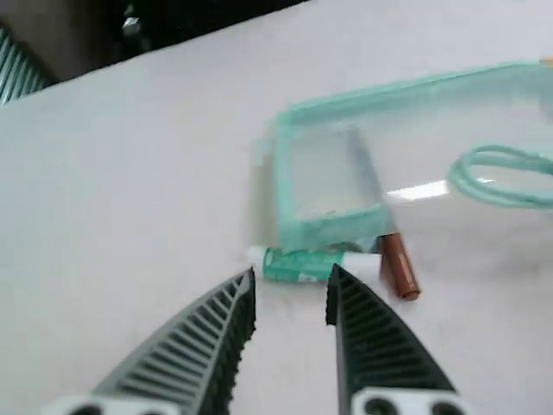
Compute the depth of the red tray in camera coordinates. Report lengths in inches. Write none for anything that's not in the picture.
none
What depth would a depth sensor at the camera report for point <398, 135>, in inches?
11.6 inches
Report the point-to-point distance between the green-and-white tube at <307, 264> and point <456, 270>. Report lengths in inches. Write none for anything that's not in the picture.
3.4 inches
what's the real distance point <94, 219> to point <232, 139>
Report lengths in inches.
5.2 inches
